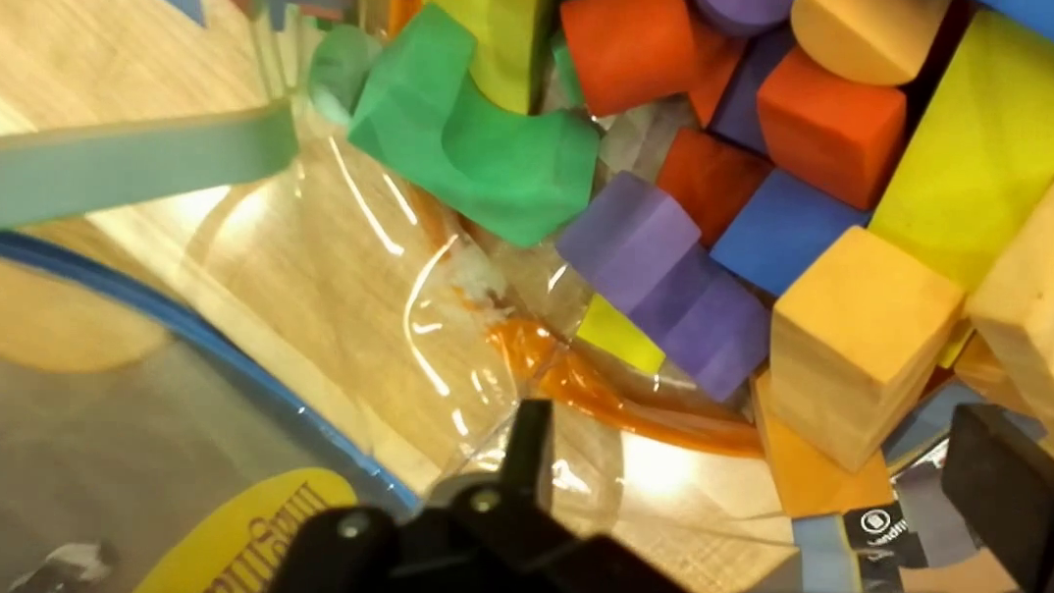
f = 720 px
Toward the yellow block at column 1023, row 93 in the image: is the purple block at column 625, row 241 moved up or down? up
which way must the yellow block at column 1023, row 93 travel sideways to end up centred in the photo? left
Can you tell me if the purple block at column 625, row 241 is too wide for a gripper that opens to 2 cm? yes
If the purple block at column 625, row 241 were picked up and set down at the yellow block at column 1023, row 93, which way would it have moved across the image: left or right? right
